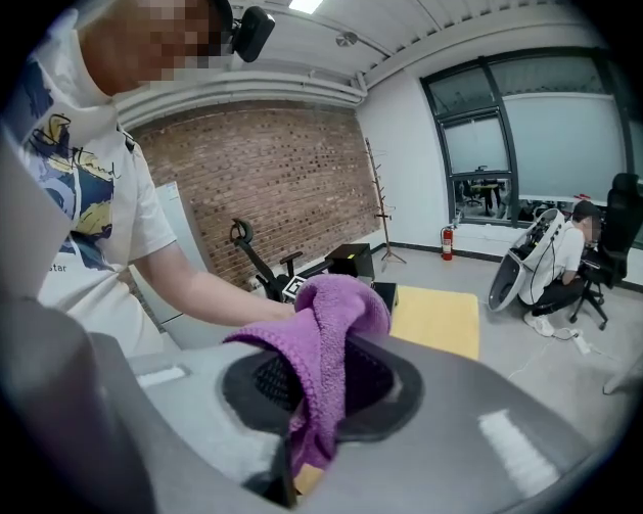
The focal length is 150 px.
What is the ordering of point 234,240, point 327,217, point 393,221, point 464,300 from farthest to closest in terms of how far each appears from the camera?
point 393,221 > point 327,217 > point 234,240 > point 464,300

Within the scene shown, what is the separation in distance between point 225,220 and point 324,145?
152.7 cm

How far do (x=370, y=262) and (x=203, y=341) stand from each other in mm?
1690

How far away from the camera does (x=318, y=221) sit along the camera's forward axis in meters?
1.922

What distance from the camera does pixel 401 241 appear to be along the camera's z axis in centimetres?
232.7

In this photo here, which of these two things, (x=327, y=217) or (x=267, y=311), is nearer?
(x=267, y=311)

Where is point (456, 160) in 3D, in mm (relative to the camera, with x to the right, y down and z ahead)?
(1720, -1228, 1391)

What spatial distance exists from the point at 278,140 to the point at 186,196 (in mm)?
1132

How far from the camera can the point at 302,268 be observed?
1.907m

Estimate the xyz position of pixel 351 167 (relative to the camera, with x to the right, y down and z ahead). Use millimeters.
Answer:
(424, -1308, 2039)

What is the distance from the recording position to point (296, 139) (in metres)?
1.580

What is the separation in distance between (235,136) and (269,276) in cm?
150.1

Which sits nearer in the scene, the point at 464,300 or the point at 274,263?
the point at 464,300

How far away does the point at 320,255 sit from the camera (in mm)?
2016

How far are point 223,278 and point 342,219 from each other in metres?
1.643

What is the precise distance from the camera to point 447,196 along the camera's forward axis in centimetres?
162.7

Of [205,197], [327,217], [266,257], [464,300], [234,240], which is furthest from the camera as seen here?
[327,217]

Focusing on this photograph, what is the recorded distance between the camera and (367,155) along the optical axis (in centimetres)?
215.9

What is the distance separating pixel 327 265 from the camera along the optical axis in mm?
982

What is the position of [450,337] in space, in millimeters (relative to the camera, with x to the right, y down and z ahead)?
(295, 189, 272)

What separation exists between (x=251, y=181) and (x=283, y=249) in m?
0.817

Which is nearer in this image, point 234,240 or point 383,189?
point 234,240

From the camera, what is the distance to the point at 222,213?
134.7cm
